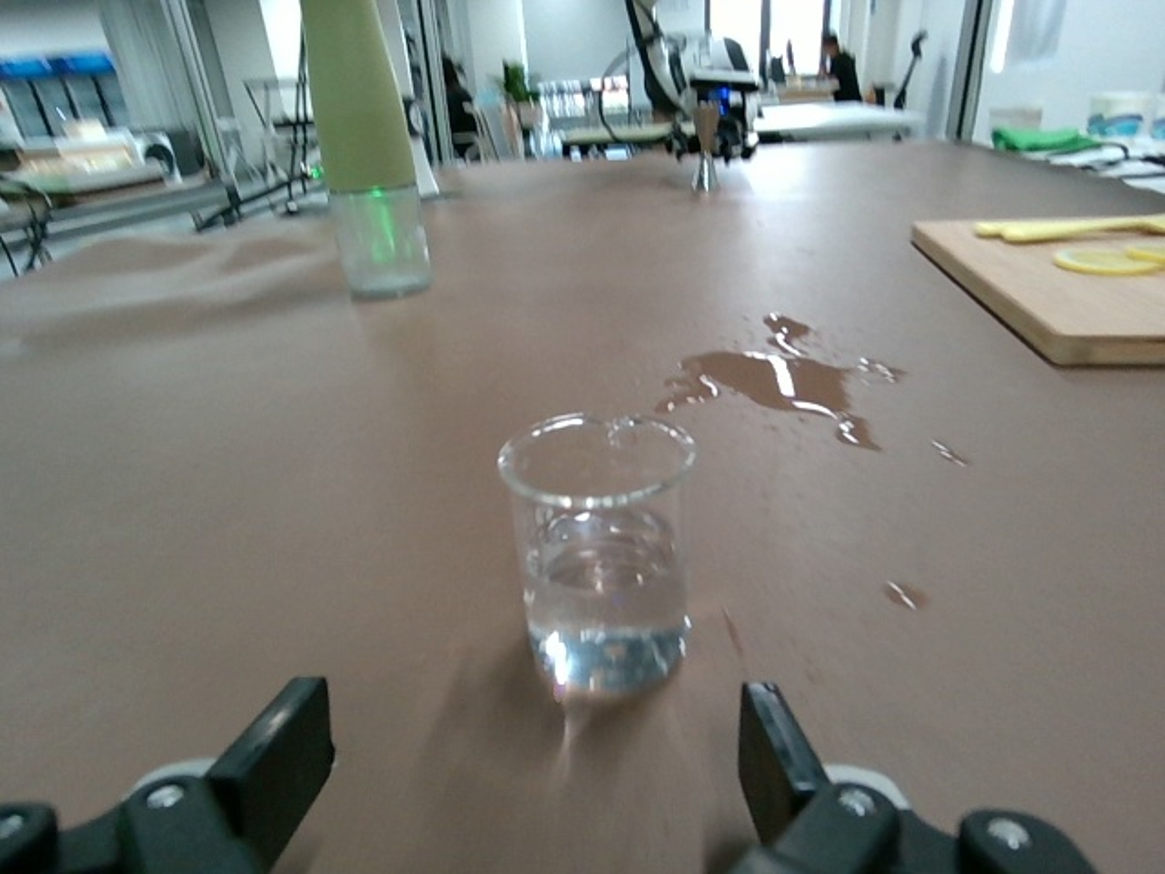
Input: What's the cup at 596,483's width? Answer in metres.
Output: Roughly 0.047 metres.
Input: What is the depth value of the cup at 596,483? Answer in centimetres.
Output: Approximately 22.8 centimetres.
